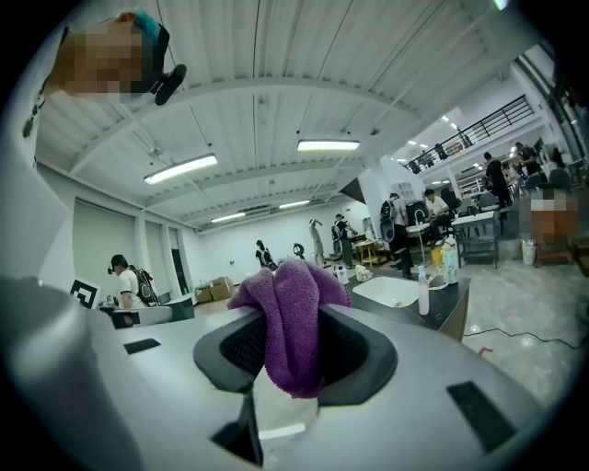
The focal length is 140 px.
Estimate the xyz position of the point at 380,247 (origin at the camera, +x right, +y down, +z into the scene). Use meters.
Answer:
(2.248, 0.346, 3.382)

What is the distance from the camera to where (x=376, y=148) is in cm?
280.9

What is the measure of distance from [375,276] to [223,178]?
3103 mm

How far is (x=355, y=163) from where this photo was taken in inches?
132.60

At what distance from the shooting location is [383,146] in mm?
2667

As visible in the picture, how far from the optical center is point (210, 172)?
2.40 meters

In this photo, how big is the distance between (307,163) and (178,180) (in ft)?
9.30

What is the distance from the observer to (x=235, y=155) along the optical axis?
2184 millimetres

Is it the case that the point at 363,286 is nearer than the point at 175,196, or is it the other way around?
the point at 363,286

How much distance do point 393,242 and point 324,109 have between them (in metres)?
2.62

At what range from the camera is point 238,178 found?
8.890 ft

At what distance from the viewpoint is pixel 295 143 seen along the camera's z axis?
231.3cm

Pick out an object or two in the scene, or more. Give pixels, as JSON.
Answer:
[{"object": "clear bottle", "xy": [424, 292]}]

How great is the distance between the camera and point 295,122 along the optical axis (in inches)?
70.66

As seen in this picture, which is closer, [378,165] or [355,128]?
[355,128]

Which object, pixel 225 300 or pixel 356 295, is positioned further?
pixel 225 300

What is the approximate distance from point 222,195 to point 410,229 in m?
4.59

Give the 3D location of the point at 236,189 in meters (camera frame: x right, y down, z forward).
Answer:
(-1.565, -1.196, 3.465)
